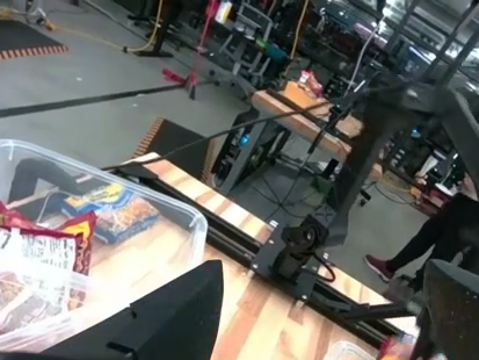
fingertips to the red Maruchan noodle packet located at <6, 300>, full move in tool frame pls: left: 0.274 m, down: 0.138 m, forward: 0.199 m
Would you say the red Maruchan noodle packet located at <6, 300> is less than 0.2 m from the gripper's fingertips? nope
